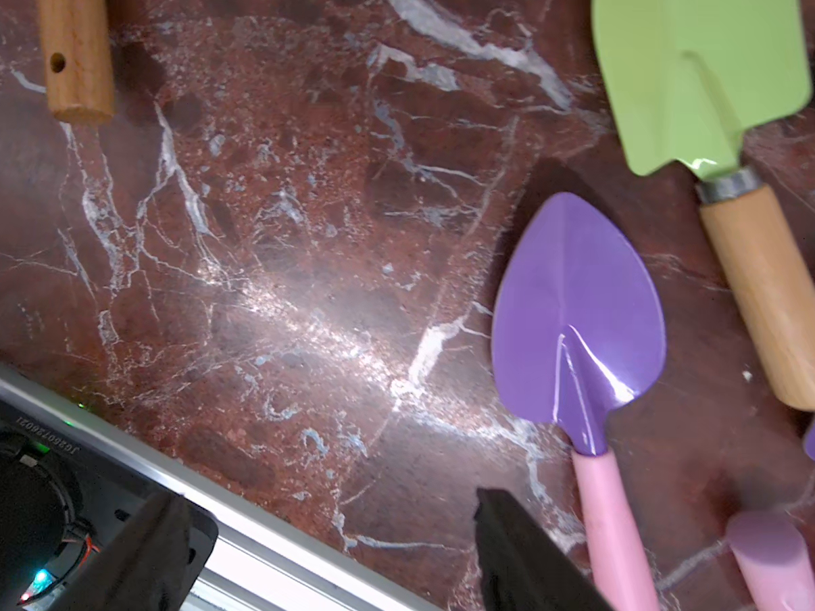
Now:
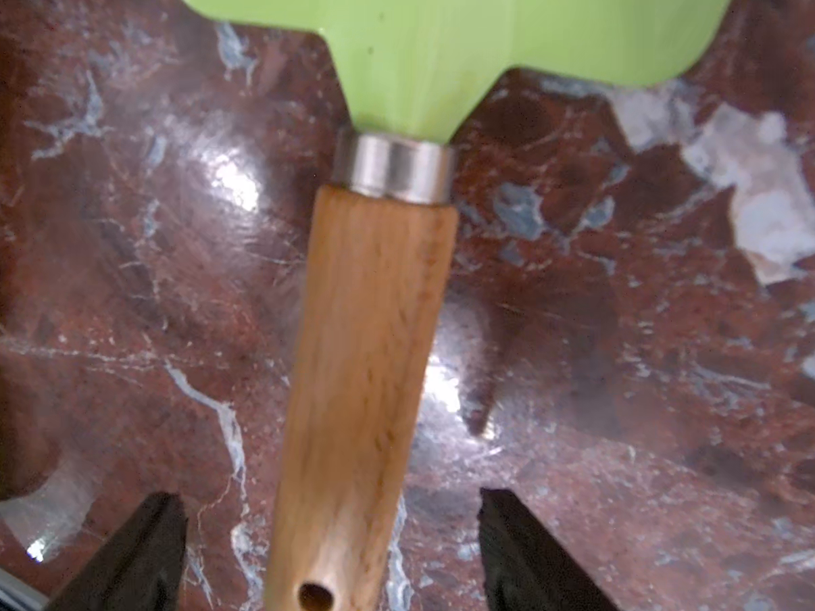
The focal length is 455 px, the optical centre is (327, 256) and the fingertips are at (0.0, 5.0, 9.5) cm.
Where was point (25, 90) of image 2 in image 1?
out of view
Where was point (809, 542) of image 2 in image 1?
[370, 43]
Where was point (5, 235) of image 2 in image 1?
out of view
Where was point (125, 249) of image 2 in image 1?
out of view
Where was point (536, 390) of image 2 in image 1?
out of view
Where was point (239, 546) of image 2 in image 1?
[91, 215]
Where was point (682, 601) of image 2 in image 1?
[344, 128]
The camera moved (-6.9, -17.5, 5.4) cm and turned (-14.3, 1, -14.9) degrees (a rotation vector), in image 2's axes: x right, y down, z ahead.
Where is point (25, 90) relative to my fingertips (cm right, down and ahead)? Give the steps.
Same point in image 1: out of view, so can't triangulate
Depth by eye ≈ 8.4 cm
Right of the camera ≈ -5.6 cm
Down from the camera ≈ -2.9 cm
Offset = (right, down, depth) − fingertips = (-5.6, -2.9, 8.4) − (0.0, 5.0, 9.5) = (-5.6, -7.9, -1.1) cm
If I closed now, would that point be between the fingertips? no
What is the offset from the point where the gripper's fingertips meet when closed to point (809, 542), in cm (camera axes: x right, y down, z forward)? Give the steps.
Same point in image 1: (370, 43)
Lens distortion: small
Corrected for the turn = (370, 43) rotated by (14.3, -1, 14.9) degrees = (447, -93)
Parallax in y = -93 − 542 = -635 px
Pixels from centre = -93 − 256 = -349 px
Depth = (focal length × move down − pixels from centre × move ahead) / parallax = (455 × (-17.5) − (-349) × 5.4) / (-635) = (-7962.5 − (-1884.6)) / (-635) = -6077.9 / (-635) = 9.6 cm
Right of the camera ≈ 10.2 cm
Down from the camera ≈ 5.7 cm
Offset = (right, down, depth) − fingertips = (10.2, 5.7, 9.6) − (0.0, 5.0, 9.5) = (10.2, 0.7, 0.1) cm
If I closed now, would that point be between the fingertips? no
